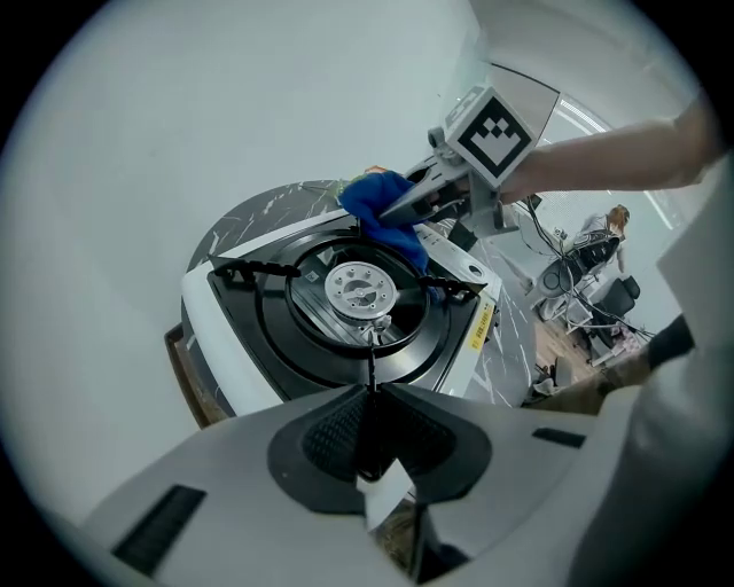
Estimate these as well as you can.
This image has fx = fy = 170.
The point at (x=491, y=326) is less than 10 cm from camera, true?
No
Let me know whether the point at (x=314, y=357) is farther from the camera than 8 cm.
Yes
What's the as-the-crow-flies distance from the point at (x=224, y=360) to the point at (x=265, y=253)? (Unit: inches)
~4.2 in
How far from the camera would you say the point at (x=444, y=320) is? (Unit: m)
Looks like 0.157 m.
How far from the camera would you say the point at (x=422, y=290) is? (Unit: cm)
Around 17.1 cm.
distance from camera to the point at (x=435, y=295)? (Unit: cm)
I'd say 17.2 cm.
